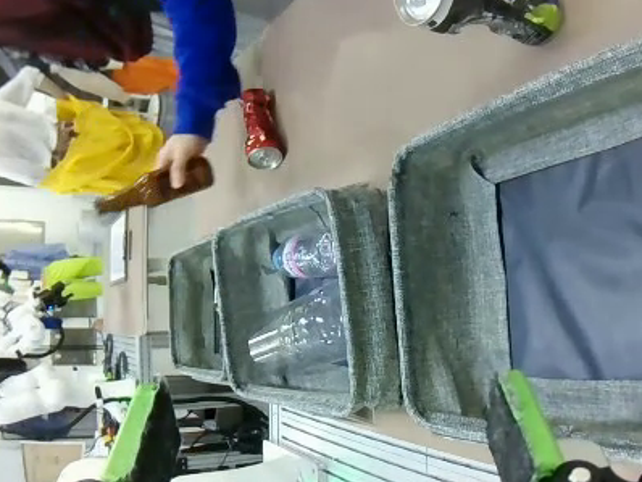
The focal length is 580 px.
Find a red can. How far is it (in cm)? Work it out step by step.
Position in the image: (266, 150)
Opposite edges: (261, 88), (266, 169)
Span in the image = sqrt((266 - 261)^2 + (169 - 88)^2) = 81 px
Actual span ≈ 12.6 cm
Depth = focal length * actual span / span in the image = 580 * 12.6 / 81 = 90.2 cm
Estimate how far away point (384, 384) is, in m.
0.528
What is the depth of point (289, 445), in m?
1.122
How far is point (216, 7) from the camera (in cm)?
80.0
